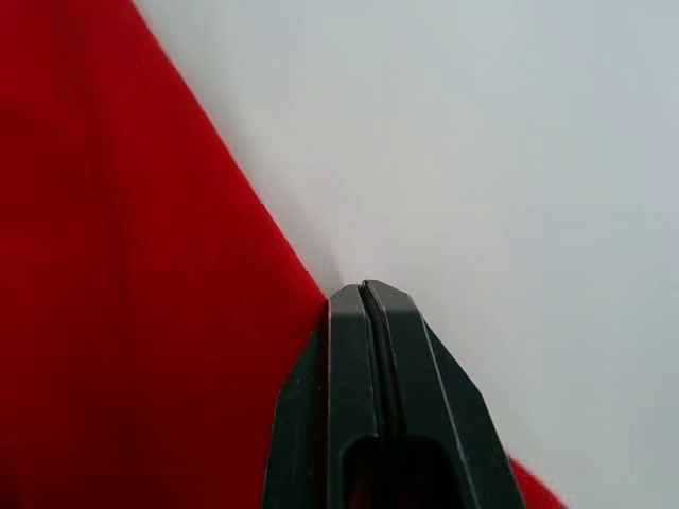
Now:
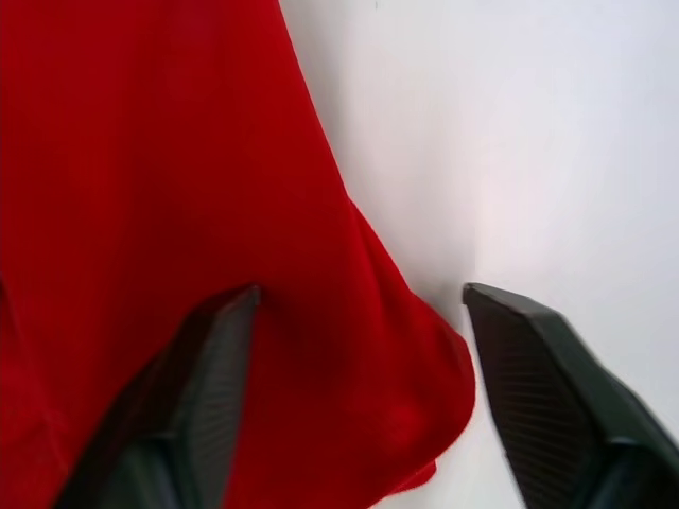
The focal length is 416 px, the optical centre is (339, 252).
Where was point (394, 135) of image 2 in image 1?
[459, 339]
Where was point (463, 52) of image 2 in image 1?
[485, 252]
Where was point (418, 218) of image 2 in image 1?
[508, 408]
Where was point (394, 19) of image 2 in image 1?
[423, 242]
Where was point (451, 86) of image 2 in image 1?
[487, 282]
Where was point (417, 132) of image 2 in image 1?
[476, 329]
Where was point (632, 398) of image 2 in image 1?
on the gripper
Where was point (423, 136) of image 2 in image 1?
[482, 331]
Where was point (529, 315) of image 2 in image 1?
on the gripper
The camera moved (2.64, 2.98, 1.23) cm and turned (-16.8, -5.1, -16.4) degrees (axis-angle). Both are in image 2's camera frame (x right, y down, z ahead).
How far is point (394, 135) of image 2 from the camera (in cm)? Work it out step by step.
Same point in image 1: (459, 339)
Lens distortion: small
With the camera's turn undone = (459, 339) rotated by (16.8, 5.1, 16.4) degrees = (483, 253)
Disparity in y = 253 - 135 = 118 px
Pixels from centre = 253 - 252 = 1 px
Depth = (focal length * move down - pixels from centre * move ahead) / disparity = (416 * 2.98 - 1 * 1.23) / 118 = (1239.68 - 1.23) / 118 = 1238.45 / 118 = 10.5 cm
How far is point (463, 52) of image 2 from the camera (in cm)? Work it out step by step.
Same point in image 1: (485, 252)
Lens distortion: small
With the camera's turn undone = (485, 252) rotated by (16.8, 5.1, 16.4) degrees = (544, 177)
Disparity in y = 177 - 52 = 125 px
Pixels from centre = 177 - 252 = -75 px
Depth = (focal length * move down - pixels from centre * move ahead) / disparity = (416 * 2.98 - (-75) * 1.23) / 125 = (1239.68 - (-92.25)) / 125 = 1331.93 / 125 = 10.7 cm
